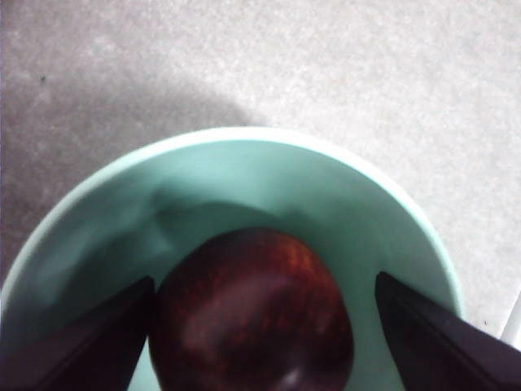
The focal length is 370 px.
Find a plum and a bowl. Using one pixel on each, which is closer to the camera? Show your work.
Plum: at (253, 314), depth: about 9.4 cm
Bowl: at (244, 168), depth: about 12.3 cm
Comparison: 9.4 < 12.3
Closer to the camera: plum
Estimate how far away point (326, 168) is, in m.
0.104
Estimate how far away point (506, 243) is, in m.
0.177
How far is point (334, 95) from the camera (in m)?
0.161
